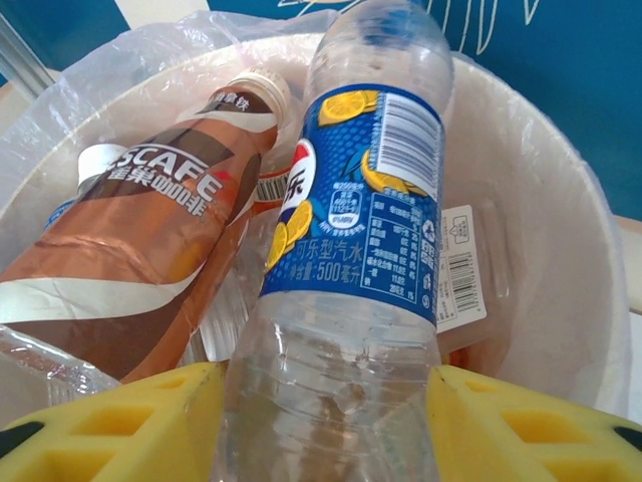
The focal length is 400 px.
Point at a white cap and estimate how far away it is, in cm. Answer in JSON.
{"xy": [94, 160], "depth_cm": 20.6}
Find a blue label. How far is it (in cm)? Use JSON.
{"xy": [357, 231], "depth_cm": 11.5}
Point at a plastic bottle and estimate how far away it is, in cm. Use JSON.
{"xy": [335, 353], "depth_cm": 10.2}
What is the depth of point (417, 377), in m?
0.104
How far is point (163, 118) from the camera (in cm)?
23.5
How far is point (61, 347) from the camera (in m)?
0.105
